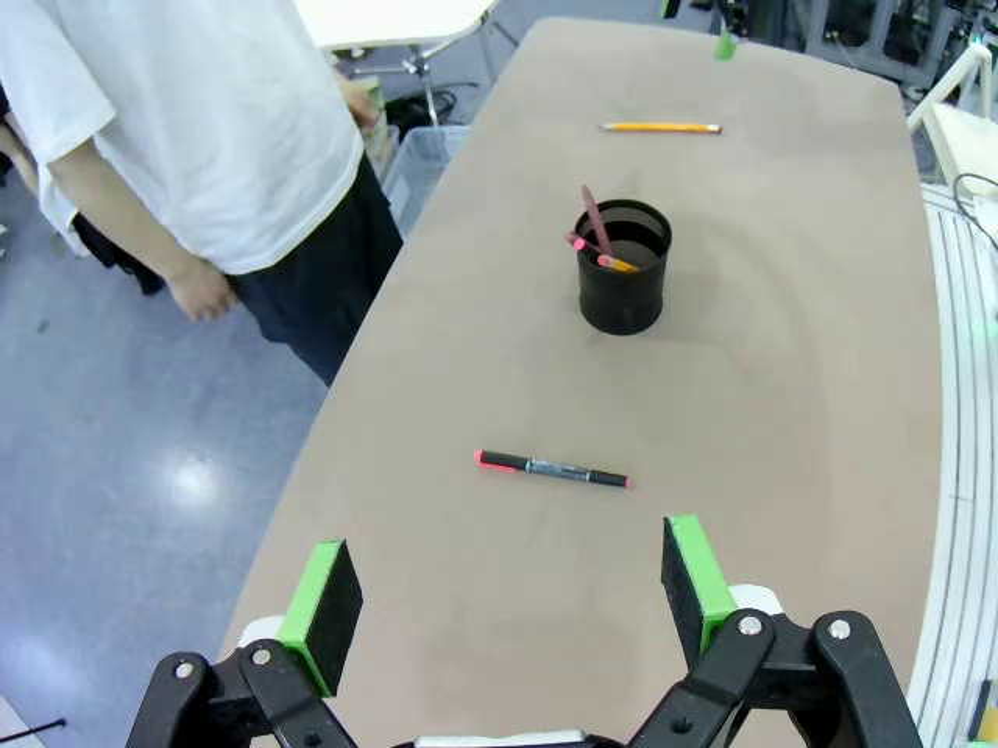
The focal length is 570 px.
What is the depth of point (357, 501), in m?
0.502
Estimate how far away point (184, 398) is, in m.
1.798
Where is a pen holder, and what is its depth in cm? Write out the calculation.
Location: (618, 303)
Edges: (611, 332), (630, 199)
Apparent span = √((630 - 611)² + (332 - 199)²) = 134 px
Physical span ≈ 12.4 cm
Depth = focal length × physical span / apparent span = 570 × 12.4 / 134 = 52.7 cm
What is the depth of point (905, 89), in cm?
174.8
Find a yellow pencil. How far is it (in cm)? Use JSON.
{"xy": [612, 125], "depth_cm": 65.5}
